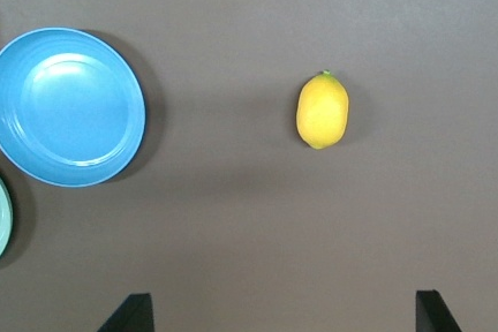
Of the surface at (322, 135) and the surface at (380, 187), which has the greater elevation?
The surface at (322, 135)

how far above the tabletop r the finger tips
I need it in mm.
418 millimetres

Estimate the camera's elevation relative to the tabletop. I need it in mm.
566 millimetres

